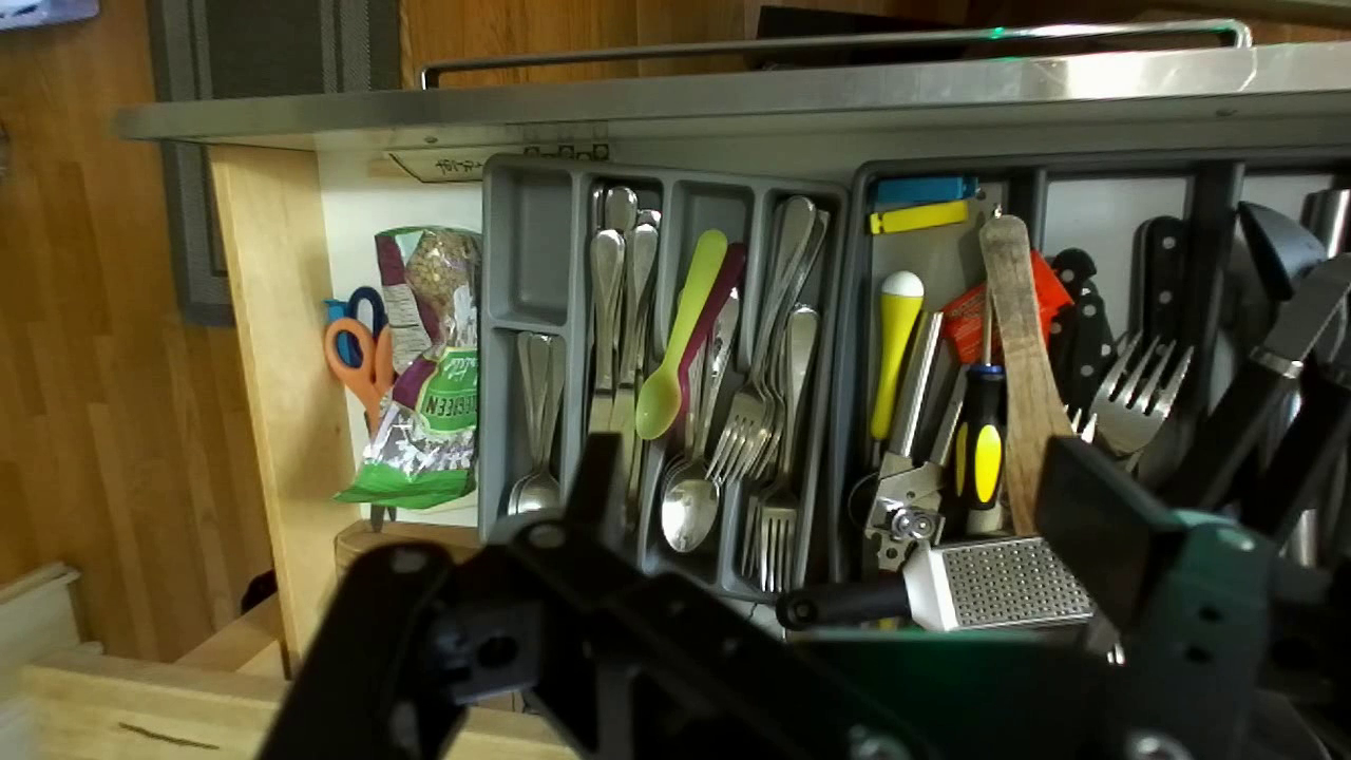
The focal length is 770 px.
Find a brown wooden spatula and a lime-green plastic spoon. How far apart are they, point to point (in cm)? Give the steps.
Brown wooden spatula: at (1029, 360), depth ≈ 48.3 cm
Lime-green plastic spoon: at (659, 397), depth ≈ 56.8 cm
Difference across the image ≈ 23.4 cm
Depth difference = 56.8 - 48.3 = 8.5 cm
Total distance = √(difference across the image² + depth difference²) = √(23.4² + 8.5²) = 24.9 cm
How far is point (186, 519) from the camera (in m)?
1.82
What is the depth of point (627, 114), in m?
0.41
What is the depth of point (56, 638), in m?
1.91
